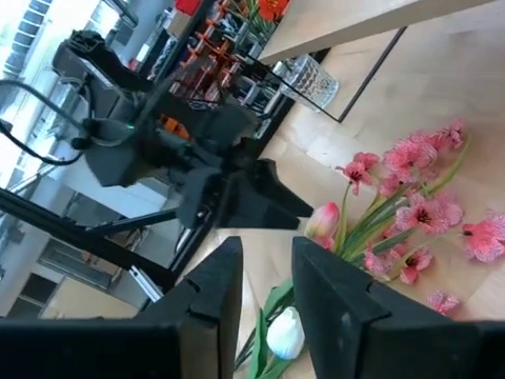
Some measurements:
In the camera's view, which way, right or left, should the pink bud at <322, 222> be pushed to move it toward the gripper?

left

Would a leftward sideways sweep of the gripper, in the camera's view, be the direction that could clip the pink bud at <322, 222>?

no

